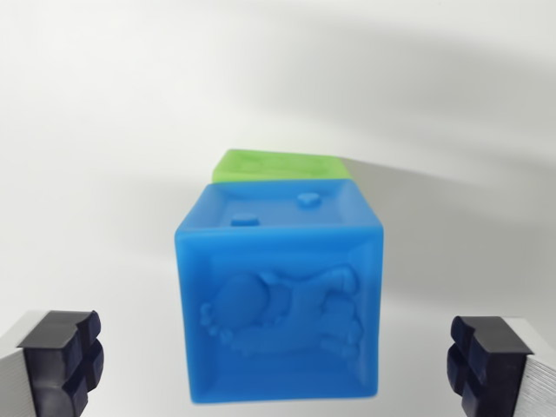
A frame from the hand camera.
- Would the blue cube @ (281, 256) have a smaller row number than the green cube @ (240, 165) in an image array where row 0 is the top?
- no
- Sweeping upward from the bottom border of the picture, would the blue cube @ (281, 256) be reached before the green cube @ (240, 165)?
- yes
